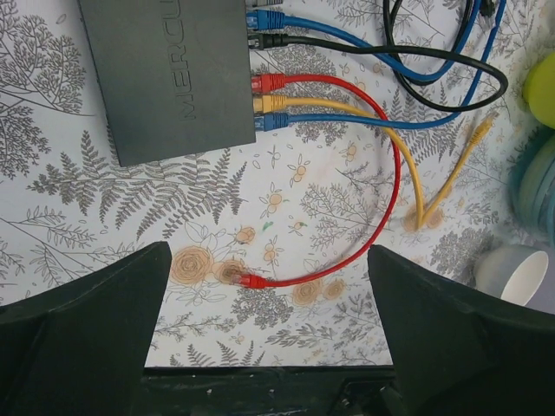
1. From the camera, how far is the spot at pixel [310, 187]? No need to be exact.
Approx. 34 cm
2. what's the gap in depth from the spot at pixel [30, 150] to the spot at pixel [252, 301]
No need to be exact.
Approx. 14 cm
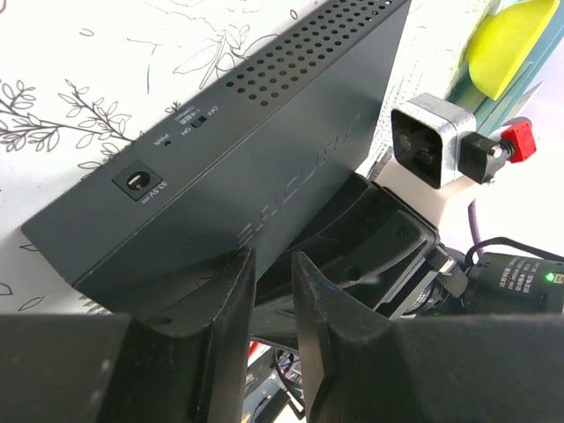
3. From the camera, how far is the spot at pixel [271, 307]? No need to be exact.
Approx. 18 cm
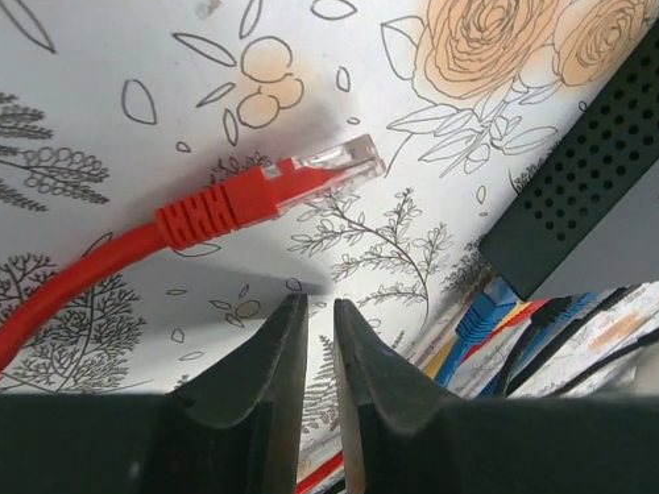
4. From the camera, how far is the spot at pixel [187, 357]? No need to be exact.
Approx. 14 cm
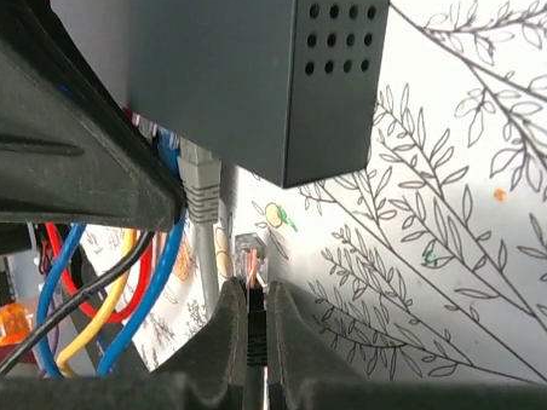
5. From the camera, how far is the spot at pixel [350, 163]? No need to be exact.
Approx. 11 cm
